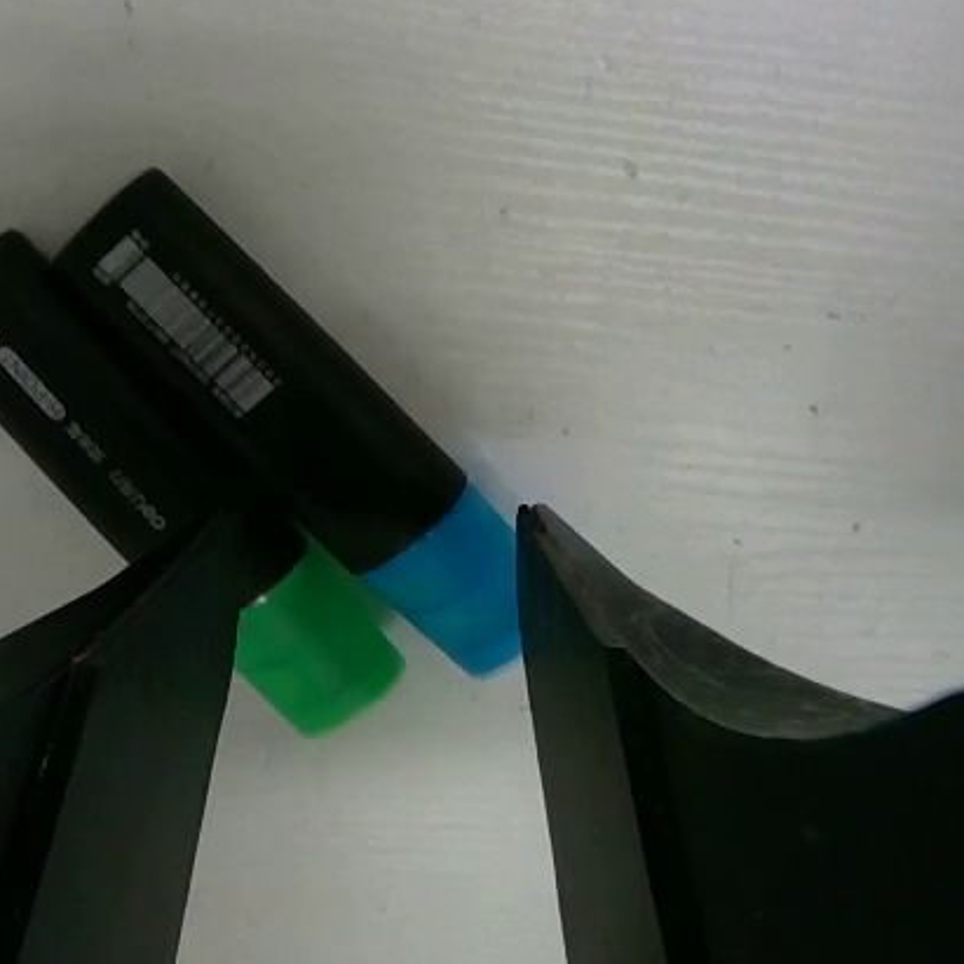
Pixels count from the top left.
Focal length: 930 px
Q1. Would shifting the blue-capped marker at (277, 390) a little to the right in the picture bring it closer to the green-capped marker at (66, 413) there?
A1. no

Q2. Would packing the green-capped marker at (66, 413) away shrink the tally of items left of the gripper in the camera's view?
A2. yes

